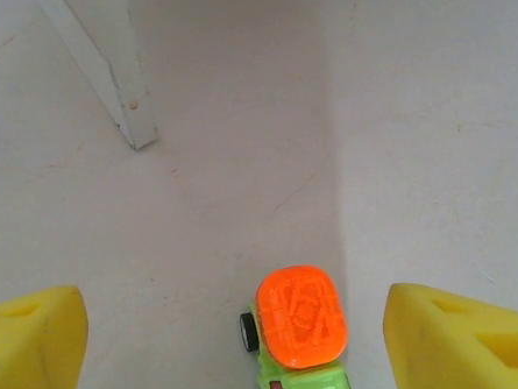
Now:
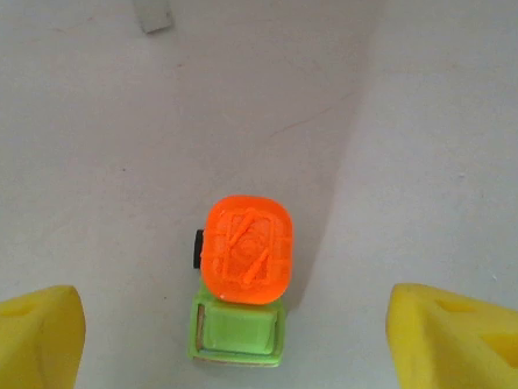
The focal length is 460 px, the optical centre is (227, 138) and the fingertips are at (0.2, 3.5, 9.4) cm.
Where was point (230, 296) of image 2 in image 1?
[304, 362]
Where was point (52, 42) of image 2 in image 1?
[48, 178]
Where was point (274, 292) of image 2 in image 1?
[339, 346]
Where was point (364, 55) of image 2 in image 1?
[326, 123]
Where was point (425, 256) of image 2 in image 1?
[432, 278]
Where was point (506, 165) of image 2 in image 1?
[465, 184]
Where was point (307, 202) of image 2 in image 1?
[323, 259]
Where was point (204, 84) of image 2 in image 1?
[201, 182]
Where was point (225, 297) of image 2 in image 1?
[299, 364]
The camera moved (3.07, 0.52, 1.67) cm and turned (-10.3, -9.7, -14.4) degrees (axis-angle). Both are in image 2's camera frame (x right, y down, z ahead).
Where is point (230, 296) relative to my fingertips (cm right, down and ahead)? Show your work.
Same point in image 1: (304, 362)
Lens distortion: small
Without the rotation = (304, 362) rotated by (10.3, 9.7, 14.4) degrees = (331, 294)
Shift in x = 331 − 230 = 101 px
Pixels from centre = 331 − 227 = 104 px
Depth = (focal length × move right − pixels from centre × move ahead) / shift = (460 × 3.07 − 104 × 1.67) / 101 = (1412.2 − 173.68) / 101 = 1238.52 / 101 = 12.3 cm
Right of the camera = (x − centre x) × depth / focal length = (230 − 227) × 12.3 / 460 = 0.1 cm
Down from the camera = (y − centre y) × depth / focal length = (296 − 138) × 12.3 / 460 = 4.2 cm
Offset = (right, down, depth) − fingertips = (0.1, 4.2, 12.3) − (0.2, 3.5, 9.4) = (-0.1, 0.7, 2.9) cm
Is that point where the fingertips would close? no
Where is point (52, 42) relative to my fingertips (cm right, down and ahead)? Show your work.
Same point in image 1: (48, 178)
Lens distortion: small
Without the rotation = (48, 178) rotated by (10.3, 9.7, 14.4) degrees = (137, 61)
Shift in x = 137 − 52 = 85 px
Pixels from centre = 137 − 227 = -90 px
Depth = (focal length × move right − pixels from centre × move ahead) / shift = (460 × 3.07 − (-90) × 1.67) / 85 = (1412.2 − (-150.3)) / 85 = 1562.5 / 85 = 18.4 cm
Right of the camera = (x − centre x) × depth / focal length = (52 − 227) × 18.4 / 460 = -7.0 cm
Down from the camera = (y − centre y) × depth / focal length = (42 − 138) × 18.4 / 460 = -3.8 cm
Offset = (right, down, depth) − fingertips = (-7.0, -3.8, 18.4) − (0.2, 3.5, 9.4) = (-7.2, -7.3, 9.0) cm
Is that point where the fingertips would close? no
